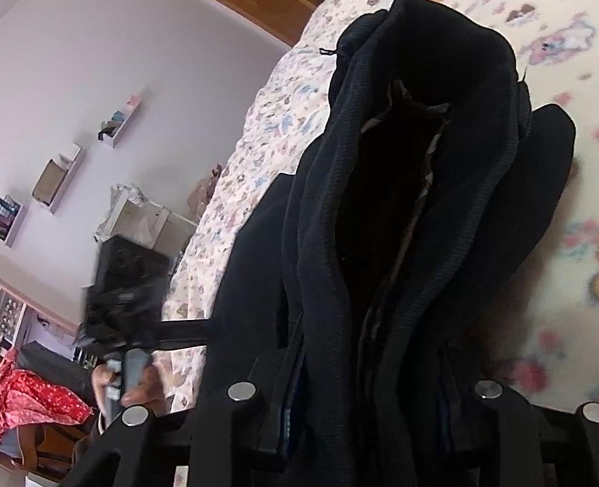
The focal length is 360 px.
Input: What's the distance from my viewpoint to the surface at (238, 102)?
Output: 288.1 centimeters.
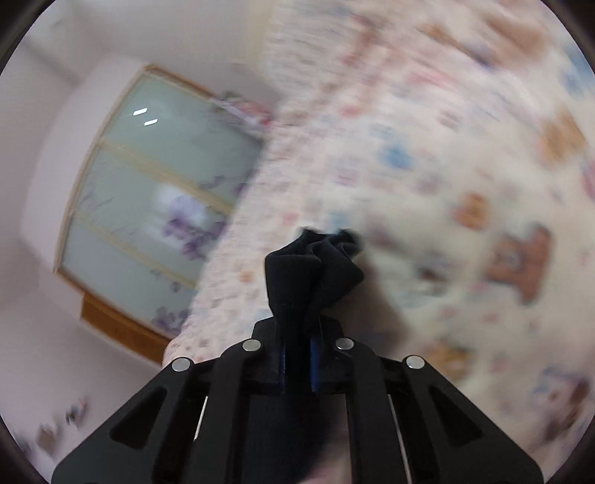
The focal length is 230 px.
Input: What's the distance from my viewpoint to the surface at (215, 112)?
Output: 185.7 centimeters.
